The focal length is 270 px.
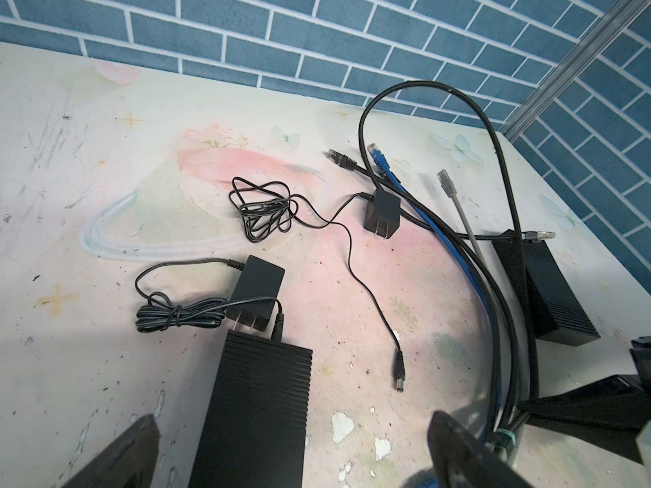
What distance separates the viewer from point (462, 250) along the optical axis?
38.3 centimetres

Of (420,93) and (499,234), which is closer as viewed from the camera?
(499,234)

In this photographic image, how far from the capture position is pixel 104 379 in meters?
0.16

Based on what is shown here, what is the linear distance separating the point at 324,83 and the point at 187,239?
1.336 feet

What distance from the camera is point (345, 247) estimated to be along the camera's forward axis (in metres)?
0.32

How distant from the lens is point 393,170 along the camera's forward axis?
46.0cm

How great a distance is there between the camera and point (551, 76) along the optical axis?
0.70m

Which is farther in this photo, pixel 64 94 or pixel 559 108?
pixel 559 108

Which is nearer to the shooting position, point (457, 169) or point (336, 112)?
point (336, 112)

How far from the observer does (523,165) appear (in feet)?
2.22

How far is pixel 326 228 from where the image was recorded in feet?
1.07

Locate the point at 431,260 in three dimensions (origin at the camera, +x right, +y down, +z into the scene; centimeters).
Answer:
(13.1, 2.2, 36.6)

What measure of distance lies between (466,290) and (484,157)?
0.37 m

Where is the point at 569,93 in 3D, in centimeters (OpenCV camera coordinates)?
(52.1, -30.1, 70.0)

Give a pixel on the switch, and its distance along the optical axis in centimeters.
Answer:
(261,380), 17.8 centimeters

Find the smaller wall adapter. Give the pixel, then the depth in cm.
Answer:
(382, 209), 34.3 cm

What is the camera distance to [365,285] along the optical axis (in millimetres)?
295

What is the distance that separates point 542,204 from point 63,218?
2.451 ft

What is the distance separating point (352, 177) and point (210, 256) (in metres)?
0.24
